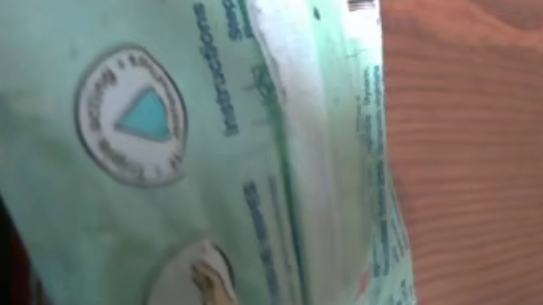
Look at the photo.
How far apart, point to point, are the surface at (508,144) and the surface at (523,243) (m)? About 0.037 meters, straight-line.
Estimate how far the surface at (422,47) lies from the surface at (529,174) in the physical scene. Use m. Approximately 0.072 meters.
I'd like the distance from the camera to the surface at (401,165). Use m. Close to 0.146 meters.
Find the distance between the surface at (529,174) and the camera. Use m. 0.185 meters, roughly.
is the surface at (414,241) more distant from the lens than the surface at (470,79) no
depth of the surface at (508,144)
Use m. It's roughly 0.179 meters from the lens.
